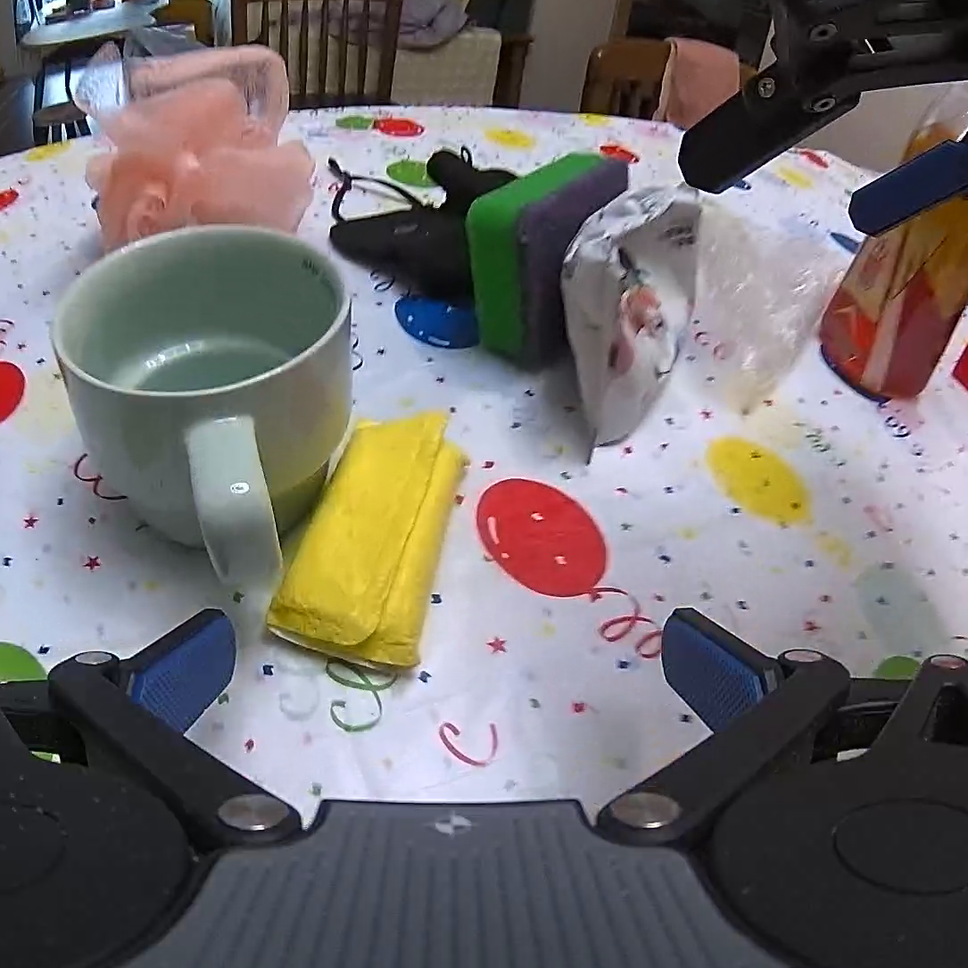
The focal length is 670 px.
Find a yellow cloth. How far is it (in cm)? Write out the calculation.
Location: (373, 540)
Opposite edges: (311, 516), (441, 549)
Size in pixels = sqrt((441 - 311)**2 + (549 - 516)**2) = 134 px
Physical size ~ 4.1 cm
Depth = focal length * physical size / size in pixels = 670 * 4.1 / 134 = 20.5 cm
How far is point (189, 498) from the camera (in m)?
0.17
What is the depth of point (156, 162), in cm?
26.7
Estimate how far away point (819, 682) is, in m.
0.08
